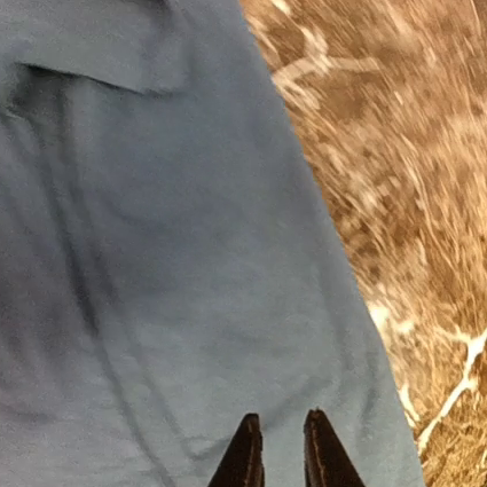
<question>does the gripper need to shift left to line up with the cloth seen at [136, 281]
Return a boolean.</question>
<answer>True</answer>
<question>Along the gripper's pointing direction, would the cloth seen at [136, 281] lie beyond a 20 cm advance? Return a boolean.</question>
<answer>False</answer>
